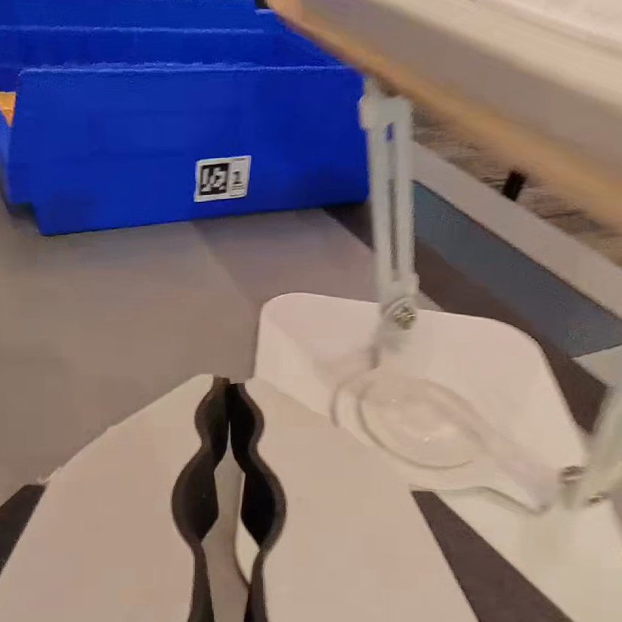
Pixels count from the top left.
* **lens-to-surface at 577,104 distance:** 0.16 m.
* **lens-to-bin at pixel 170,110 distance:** 0.40 m.
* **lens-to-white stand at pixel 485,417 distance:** 0.32 m.
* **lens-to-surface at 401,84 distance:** 0.23 m.
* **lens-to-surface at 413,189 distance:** 0.59 m.
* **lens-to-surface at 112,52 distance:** 0.56 m.
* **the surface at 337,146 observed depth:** 0.49 m.
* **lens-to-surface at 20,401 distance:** 0.28 m.
